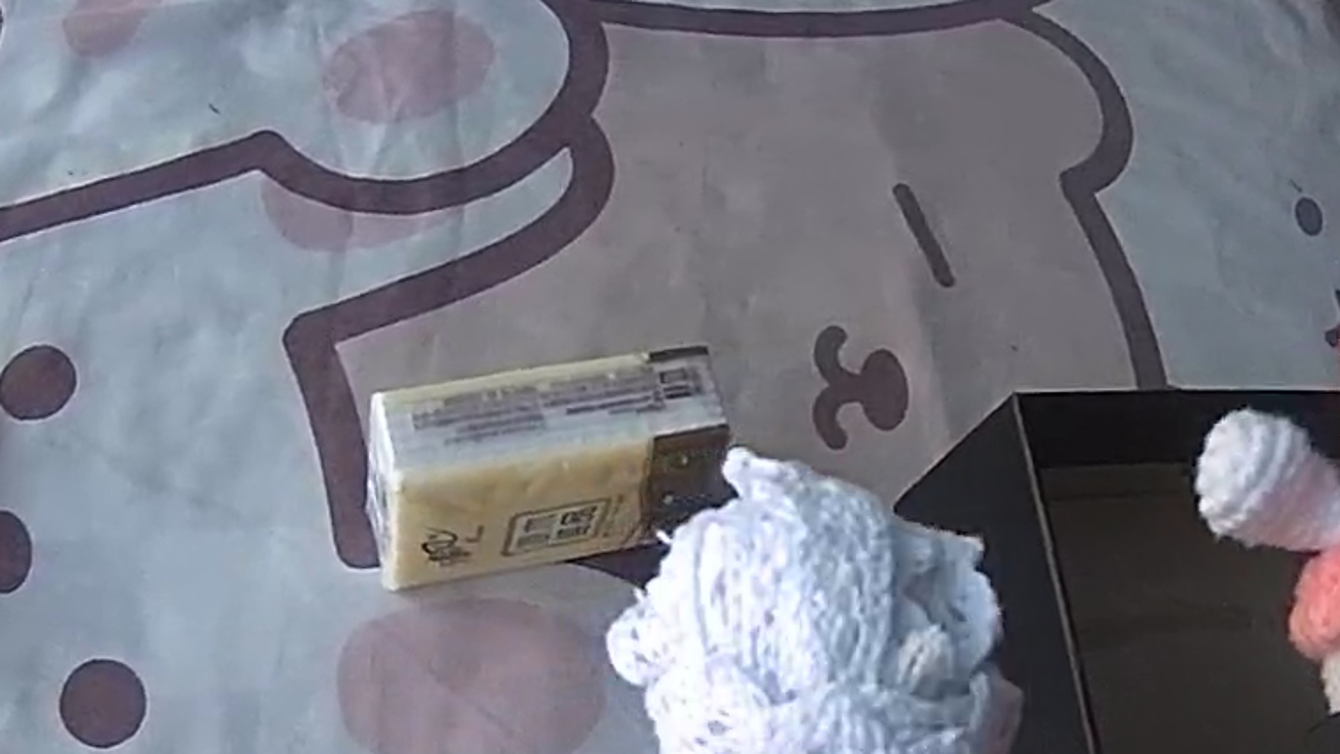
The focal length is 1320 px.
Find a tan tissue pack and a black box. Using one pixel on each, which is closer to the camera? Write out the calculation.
Tan tissue pack: at (581, 458), depth ≈ 26.8 cm
Black box: at (1151, 657), depth ≈ 36.2 cm
Depths: 26.8 < 36.2
Closer: tan tissue pack
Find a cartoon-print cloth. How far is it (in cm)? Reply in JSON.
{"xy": [180, 4], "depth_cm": 32.9}
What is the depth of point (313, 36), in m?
0.341
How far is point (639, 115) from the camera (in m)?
0.367
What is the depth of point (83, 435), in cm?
28.1
